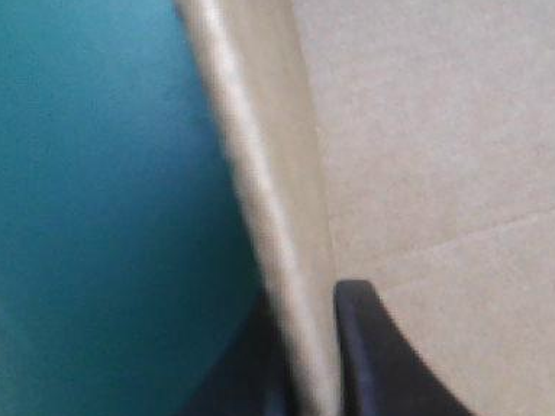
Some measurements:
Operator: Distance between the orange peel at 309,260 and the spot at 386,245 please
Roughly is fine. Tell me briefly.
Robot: I can't find the orange peel in this picture.
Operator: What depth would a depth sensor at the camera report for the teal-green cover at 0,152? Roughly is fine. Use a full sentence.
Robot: The camera's distance to the teal-green cover at 0,152 comes out to 21 centimetres.
